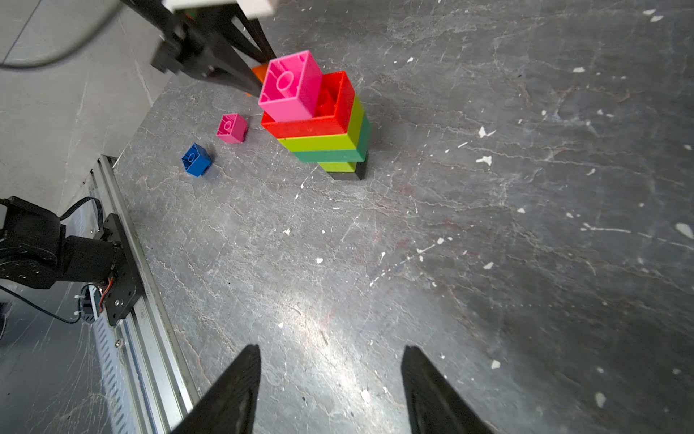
Determine the left-right offset of the blue brick near (196, 160) from the fingertips. I need it in inches. Round it.
Approximately 8 inches left.
Figure out the three-component gripper-frame offset to the loose pink brick near (232, 127). I need it in inches. Round it.
6 inches left, 2 inches up and 11 inches forward in the hand's frame.
